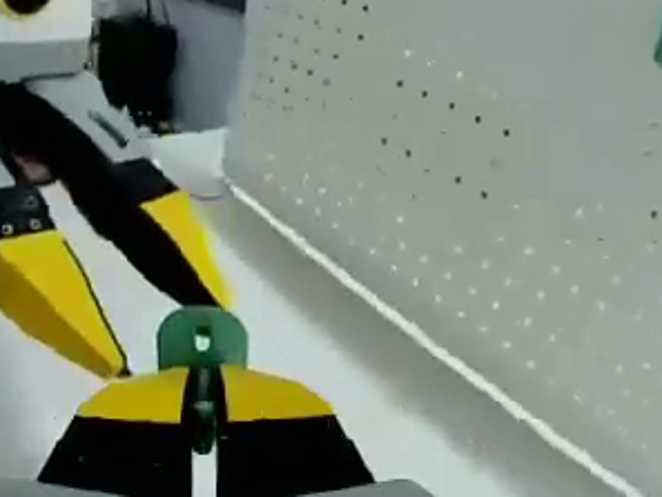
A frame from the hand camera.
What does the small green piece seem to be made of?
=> Plastic
From where the camera sits, does the point at pixel <201, 342> lie nearer than pixel <364, 112>?
=> Yes.
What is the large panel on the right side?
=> A pale pegboard with holes
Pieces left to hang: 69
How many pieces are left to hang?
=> There are 69 pieces left to hang.
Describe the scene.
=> A gripper with yellow and black fingers at the bottom of the view holds a small green piece with a hole in it. Another yellow and black gripper is at the left, over a white surface. A pale perforated board stands on the right.
